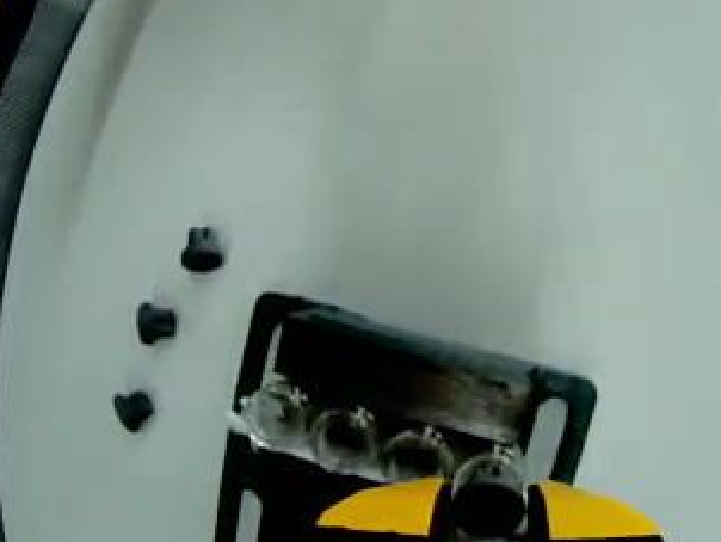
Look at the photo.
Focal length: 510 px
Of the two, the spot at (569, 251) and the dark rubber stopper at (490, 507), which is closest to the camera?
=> The dark rubber stopper at (490, 507) is in front.
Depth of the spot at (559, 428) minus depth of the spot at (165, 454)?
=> My estimate is -41 mm.
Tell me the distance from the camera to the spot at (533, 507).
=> About 98 mm.
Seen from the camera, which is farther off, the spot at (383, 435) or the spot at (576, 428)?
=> The farther one is the spot at (576, 428).
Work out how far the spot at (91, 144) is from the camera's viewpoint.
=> Maybe 242 mm.
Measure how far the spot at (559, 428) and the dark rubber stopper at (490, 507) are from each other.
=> Close to 73 mm.
